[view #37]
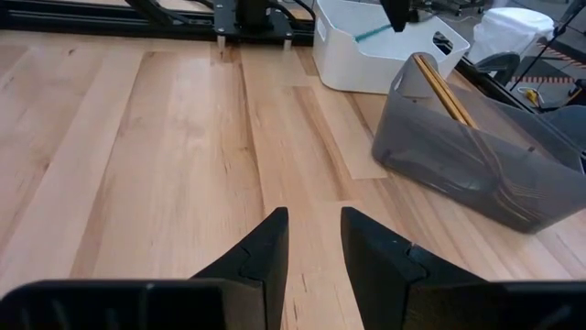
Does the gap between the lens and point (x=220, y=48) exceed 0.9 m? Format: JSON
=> {"result": false}
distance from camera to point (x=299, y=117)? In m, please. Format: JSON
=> {"result_m": 0.360}
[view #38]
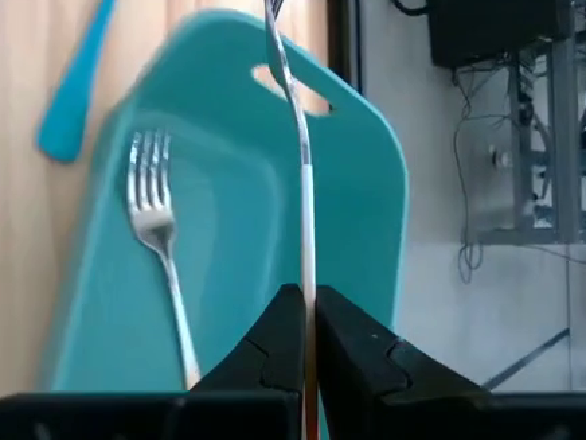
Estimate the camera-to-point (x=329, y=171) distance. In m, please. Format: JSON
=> {"result_m": 0.235}
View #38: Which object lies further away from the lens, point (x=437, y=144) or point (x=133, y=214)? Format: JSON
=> {"result": "point (x=437, y=144)"}
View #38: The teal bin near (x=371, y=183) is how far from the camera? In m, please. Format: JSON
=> {"result_m": 0.230}
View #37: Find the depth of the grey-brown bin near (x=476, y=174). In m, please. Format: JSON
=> {"result_m": 0.267}
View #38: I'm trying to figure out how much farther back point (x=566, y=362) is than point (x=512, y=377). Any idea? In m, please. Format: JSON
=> {"result_m": 0.569}
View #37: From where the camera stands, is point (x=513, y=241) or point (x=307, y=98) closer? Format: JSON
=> {"result": "point (x=513, y=241)"}
